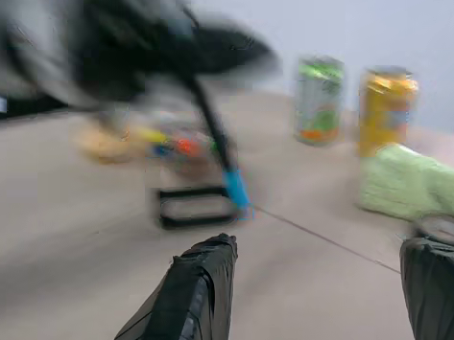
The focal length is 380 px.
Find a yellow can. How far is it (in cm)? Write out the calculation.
Position in the image: (391, 88)
Endpoints: (360, 107), (408, 118)
Span in pixels = sqrt((408 - 360)^2 + (118 - 107)^2) = 49 px
Actual span: about 5.4 cm
Distance from the camera = focal length * actual span / span in pixels = 380 * 5.4 / 49 = 41.9 cm
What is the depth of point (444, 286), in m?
0.074
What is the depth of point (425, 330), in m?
0.082
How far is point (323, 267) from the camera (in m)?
0.286
